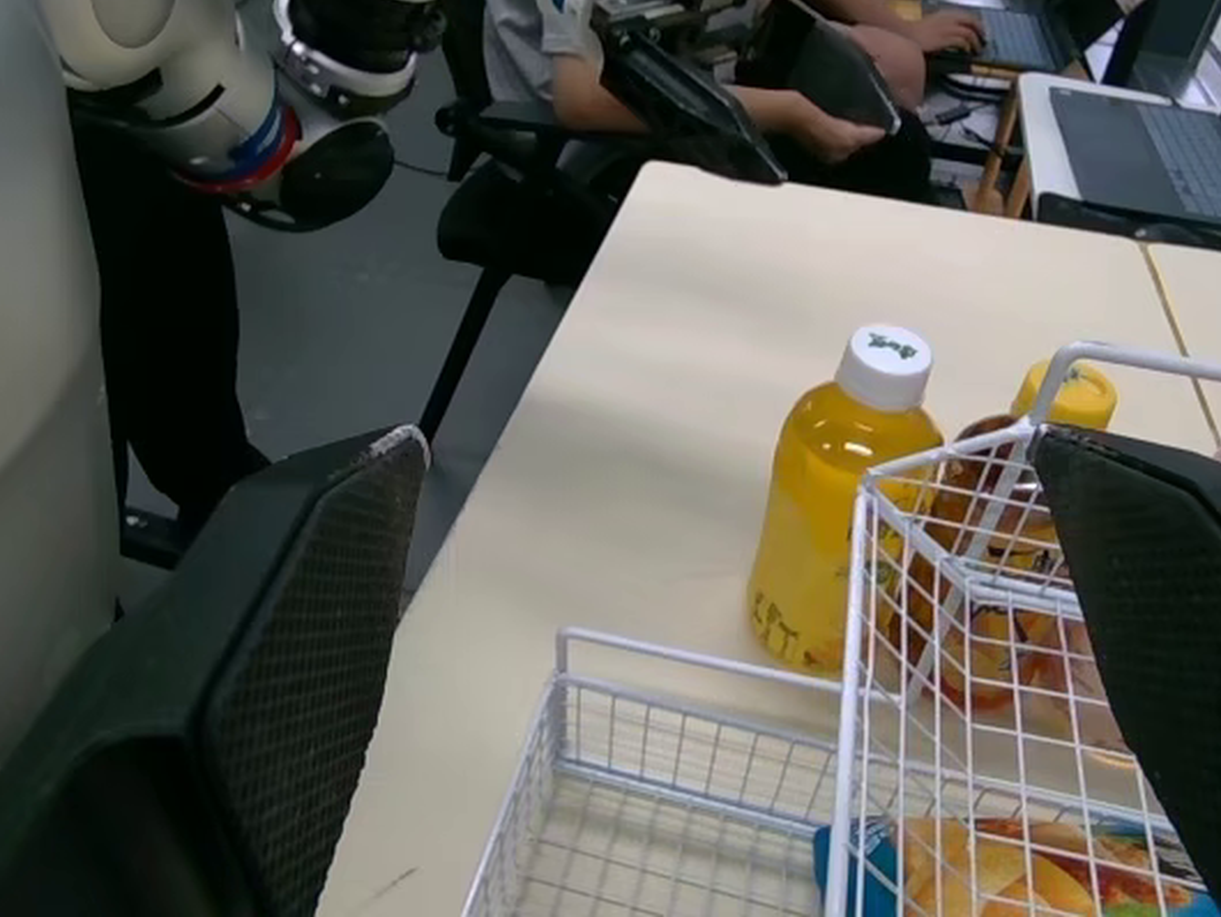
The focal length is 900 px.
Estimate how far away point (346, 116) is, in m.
0.417
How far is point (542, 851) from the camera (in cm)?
31.3
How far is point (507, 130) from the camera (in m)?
1.029
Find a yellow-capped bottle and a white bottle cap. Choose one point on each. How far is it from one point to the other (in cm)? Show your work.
Yellow-capped bottle: pixel (865, 420), depth ~ 30.9 cm
White bottle cap: pixel (885, 358), depth ~ 29.9 cm
Difference in the image plane ~ 2.2 cm
Depth difference = 30.9 - 29.9 = 1.0 cm
Total distance = sqrt(difference in the image plane**2 + depth difference**2) = sqrt(2.2**2 + 1.0**2) = 2.4 cm
